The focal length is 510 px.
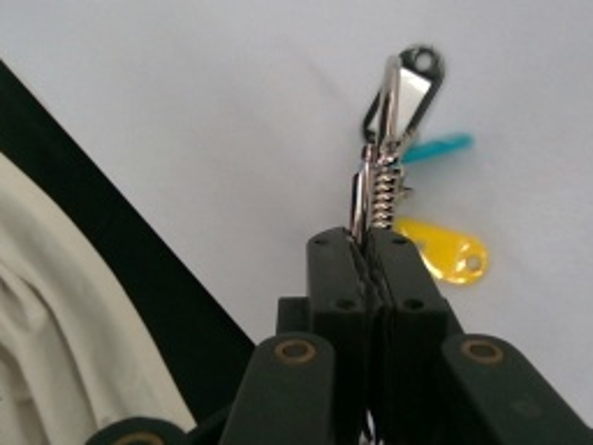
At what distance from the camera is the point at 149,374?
14.63 inches

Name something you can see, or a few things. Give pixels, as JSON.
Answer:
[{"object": "keyring", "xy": [378, 177]}]

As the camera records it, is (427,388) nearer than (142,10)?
Yes

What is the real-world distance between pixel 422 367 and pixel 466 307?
0.509 feet

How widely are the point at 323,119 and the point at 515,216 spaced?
0.095 m

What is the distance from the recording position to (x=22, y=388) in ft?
1.200

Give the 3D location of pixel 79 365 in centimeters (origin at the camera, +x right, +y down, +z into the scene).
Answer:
(-15.3, 10.1, 35.8)

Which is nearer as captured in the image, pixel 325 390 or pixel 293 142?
pixel 325 390

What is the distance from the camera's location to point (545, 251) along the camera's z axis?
0.209m

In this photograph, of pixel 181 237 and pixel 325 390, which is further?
pixel 181 237

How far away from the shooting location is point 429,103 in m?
0.213

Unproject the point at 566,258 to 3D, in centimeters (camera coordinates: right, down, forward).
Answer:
(11.4, 1.5, 20.7)

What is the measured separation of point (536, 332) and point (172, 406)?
264mm

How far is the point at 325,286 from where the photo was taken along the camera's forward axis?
90 mm

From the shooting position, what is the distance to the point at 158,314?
37.1cm

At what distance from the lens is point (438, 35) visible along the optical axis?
0.690 ft

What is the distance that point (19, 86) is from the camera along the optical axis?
1.184ft

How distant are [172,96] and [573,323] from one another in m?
0.214
